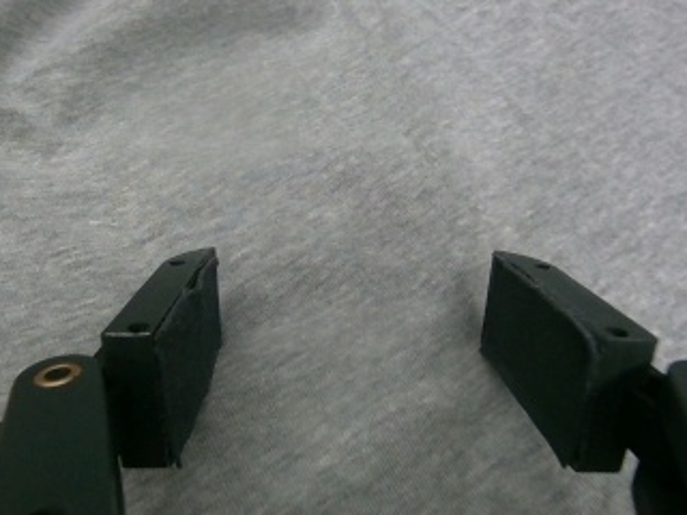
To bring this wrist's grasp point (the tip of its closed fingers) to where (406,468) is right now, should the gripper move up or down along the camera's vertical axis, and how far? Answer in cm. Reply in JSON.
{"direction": "down", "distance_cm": 3.7}

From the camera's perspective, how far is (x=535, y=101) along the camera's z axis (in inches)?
5.86

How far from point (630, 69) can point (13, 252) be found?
192 millimetres

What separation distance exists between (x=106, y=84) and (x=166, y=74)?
0.75 inches

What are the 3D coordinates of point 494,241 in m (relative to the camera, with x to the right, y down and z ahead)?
(0.039, -0.004, 0.124)

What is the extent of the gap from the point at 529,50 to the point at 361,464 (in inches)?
5.55

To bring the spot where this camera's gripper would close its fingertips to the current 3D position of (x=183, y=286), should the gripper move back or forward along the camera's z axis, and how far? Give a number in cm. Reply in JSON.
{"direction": "back", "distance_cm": 3.6}

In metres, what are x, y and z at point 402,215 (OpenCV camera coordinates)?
(0.016, -0.011, 0.126)

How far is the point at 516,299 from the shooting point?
8.5 centimetres

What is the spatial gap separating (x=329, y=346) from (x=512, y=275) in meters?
0.044

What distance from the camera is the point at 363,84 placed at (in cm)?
14.9

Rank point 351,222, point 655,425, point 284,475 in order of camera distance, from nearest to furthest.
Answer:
point 655,425
point 284,475
point 351,222

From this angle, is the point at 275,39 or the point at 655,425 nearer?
the point at 655,425

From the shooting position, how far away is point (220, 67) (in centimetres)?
14.9

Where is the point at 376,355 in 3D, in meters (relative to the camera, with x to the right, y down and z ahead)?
(0.007, 0.023, 0.109)

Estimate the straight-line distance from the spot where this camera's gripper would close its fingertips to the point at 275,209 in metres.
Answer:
0.030

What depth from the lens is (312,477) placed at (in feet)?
0.316

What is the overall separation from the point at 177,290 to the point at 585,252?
102 millimetres

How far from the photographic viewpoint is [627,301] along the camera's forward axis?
118 mm

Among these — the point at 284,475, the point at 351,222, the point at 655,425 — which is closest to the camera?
the point at 655,425

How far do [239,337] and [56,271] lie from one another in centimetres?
5.1

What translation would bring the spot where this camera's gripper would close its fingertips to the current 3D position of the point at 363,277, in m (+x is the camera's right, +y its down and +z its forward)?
(0.004, -0.002, 0.003)

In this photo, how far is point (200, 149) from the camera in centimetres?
13.3

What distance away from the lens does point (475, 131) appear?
14.2cm

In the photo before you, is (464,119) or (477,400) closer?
(477,400)

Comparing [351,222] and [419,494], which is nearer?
[419,494]

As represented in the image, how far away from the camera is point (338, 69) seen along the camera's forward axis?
0.497 ft
